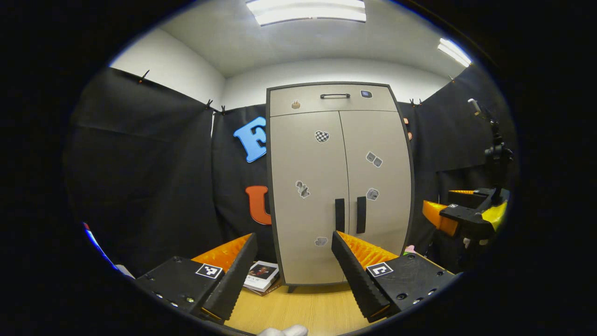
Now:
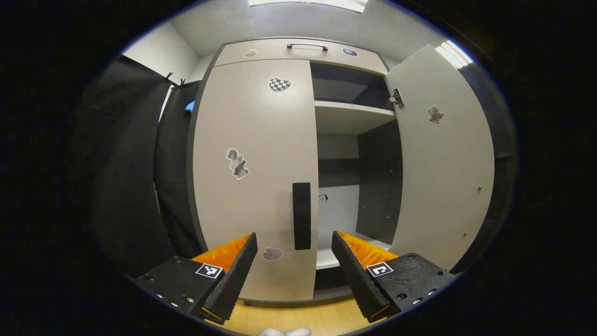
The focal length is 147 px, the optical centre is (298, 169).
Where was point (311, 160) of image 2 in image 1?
[345, 185]
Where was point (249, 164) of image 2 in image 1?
[309, 189]
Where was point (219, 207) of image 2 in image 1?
[290, 214]
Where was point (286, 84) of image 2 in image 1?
[326, 136]
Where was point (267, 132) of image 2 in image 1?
[318, 170]
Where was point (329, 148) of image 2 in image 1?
hidden
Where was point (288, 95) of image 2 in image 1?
[328, 145]
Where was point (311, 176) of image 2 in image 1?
[344, 194]
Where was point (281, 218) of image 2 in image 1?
[328, 219]
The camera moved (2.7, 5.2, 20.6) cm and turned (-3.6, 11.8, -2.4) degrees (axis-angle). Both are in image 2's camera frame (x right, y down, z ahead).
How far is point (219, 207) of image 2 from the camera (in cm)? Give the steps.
In image 1: (290, 214)
Lens distortion: too large to triangulate
Estimated depth: about 24.9 cm
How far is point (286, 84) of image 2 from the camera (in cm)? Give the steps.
In image 1: (326, 136)
Lens distortion: too large to triangulate
Estimated depth: about 26.2 cm
